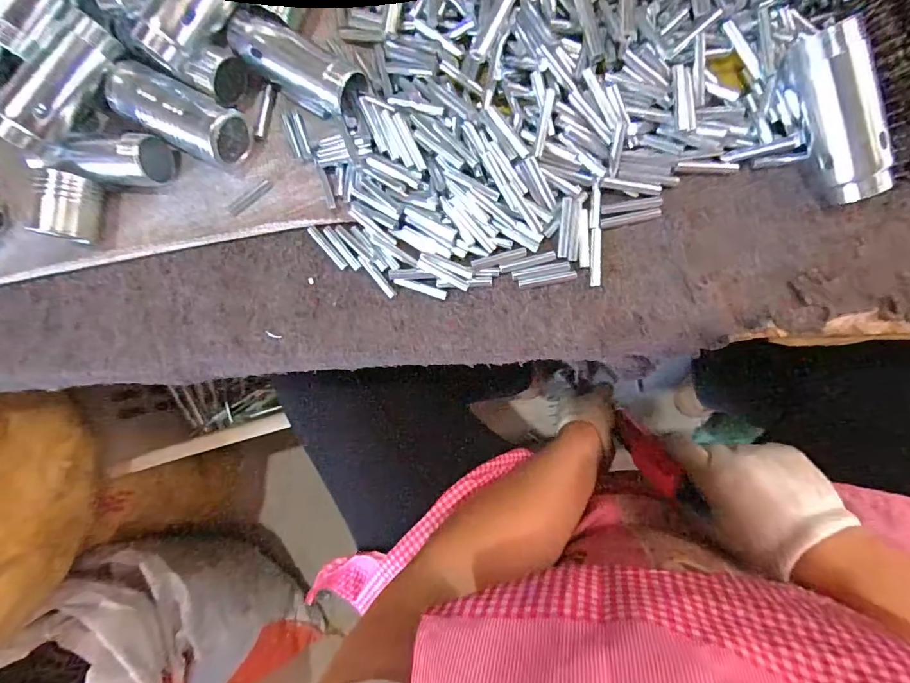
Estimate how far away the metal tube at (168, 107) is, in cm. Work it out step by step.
Edges: (105, 76), (250, 149)
Actual size ≈ 8.3 cm
Apparent size = √((250 − 105)² + (149 − 76)²) = 162 px
Focal length ≈ 430 px
Depth = focal length × actual size / apparent size = 430 × 8.3 / 162 = 22.0 cm
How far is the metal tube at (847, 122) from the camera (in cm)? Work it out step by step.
Edges: (825, 27), (855, 203)
Actual size ≈ 7.3 cm
Apparent size = √((855 − 825)² + (203 − 27)²) = 179 px
Depth = focal length × actual size / apparent size = 430 × 7.3 / 179 = 17.5 cm
